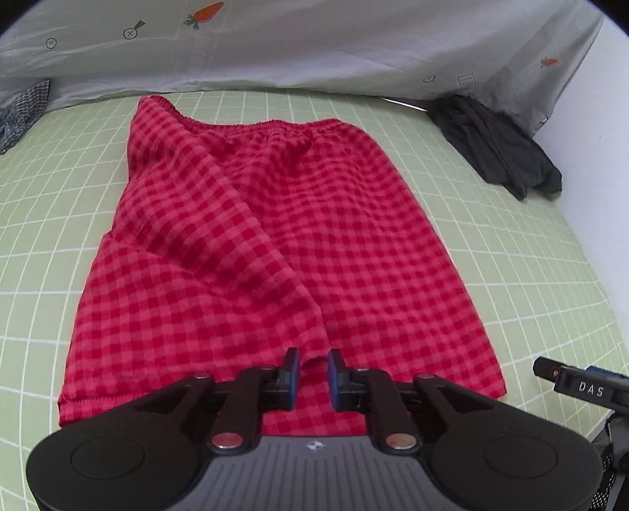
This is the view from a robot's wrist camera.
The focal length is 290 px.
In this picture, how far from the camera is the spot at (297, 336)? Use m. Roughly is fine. 0.19 metres
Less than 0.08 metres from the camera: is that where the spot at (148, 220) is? no
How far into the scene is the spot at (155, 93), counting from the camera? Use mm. 380 millimetres
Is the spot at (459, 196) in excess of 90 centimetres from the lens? no
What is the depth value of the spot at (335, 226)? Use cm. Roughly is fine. 26 centimetres
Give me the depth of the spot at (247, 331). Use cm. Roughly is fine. 19 centimetres
